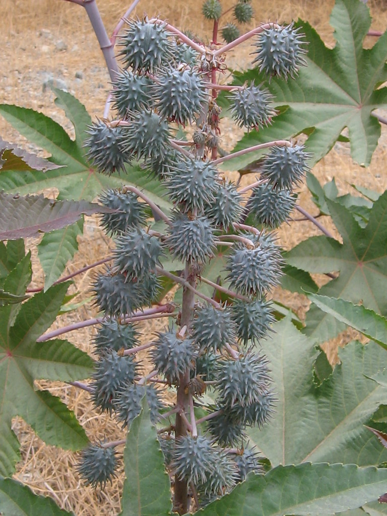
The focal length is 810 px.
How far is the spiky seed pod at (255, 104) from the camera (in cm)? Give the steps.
Opposite edges: (251, 83), (251, 129)
True size ≈ 2.5 cm
Size in pixels = 129 - 83 = 46 px
Depth = focal length · true size / size in pixels = 810 · 2.5 / 46 = 44.0 cm
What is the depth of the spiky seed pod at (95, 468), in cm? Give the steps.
Opposite edges: (95, 444), (95, 488)
True size ≈ 2.5 cm
Size in pixels = 488 - 444 = 44 px
Depth = focal length · true size / size in pixels = 810 · 2.5 / 44 = 46.0 cm
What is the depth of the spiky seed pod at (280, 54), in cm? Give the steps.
Opposite edges: (292, 22), (292, 77)
True size ≈ 2.9 cm
Size in pixels = 77 - 22 = 55 px
Depth = focal length · true size / size in pixels = 810 · 2.9 / 55 = 42.7 cm
